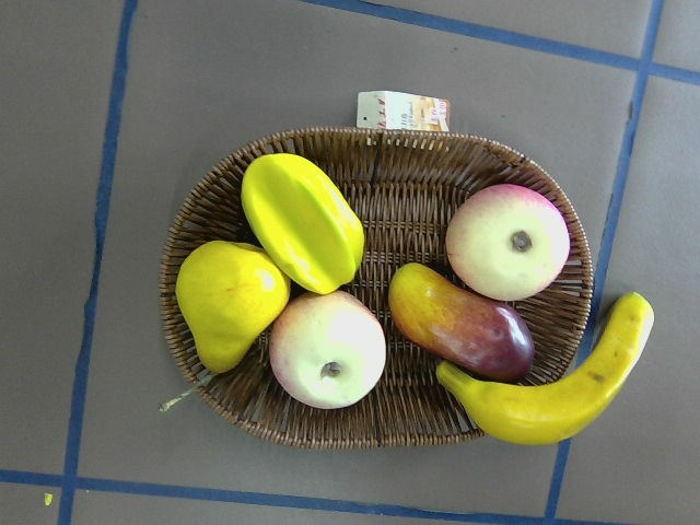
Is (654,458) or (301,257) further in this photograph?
(654,458)

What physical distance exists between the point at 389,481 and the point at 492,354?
0.501 ft

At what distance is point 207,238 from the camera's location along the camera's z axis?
1.206 ft

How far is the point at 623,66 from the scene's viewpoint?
41.1 cm

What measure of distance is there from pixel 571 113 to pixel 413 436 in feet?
0.94

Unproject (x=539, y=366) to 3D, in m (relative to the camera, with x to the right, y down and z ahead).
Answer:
(0.146, 0.083, 0.393)

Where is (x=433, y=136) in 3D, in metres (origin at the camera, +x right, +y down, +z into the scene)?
(0.057, -0.087, 0.353)

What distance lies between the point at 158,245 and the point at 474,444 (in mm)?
305

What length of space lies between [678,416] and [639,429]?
39 millimetres

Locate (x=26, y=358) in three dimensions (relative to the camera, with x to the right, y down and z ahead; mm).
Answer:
(-247, 74, 384)

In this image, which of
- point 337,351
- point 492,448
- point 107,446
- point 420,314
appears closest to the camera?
point 337,351

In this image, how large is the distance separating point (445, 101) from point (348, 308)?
0.605 ft

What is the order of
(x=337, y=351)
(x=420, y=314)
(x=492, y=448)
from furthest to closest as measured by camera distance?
1. (x=492, y=448)
2. (x=420, y=314)
3. (x=337, y=351)

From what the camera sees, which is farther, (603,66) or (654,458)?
(654,458)

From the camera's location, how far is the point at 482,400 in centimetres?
35.1

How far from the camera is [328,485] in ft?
1.37

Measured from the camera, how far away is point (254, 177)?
324 mm

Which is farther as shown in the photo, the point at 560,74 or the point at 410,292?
the point at 560,74

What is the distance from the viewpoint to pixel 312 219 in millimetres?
324

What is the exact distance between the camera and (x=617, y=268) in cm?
42.8

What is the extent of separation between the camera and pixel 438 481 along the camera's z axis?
42.8 centimetres

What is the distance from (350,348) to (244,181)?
128mm

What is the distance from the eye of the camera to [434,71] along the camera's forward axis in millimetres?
395
